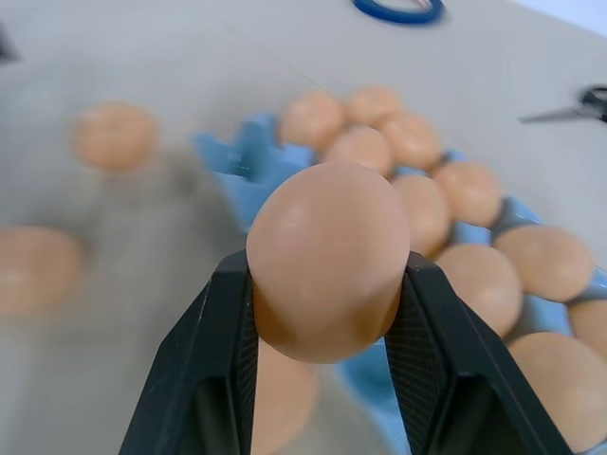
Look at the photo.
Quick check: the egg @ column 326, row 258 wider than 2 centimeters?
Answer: Yes.
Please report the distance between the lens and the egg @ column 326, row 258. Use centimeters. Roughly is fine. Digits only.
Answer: 7
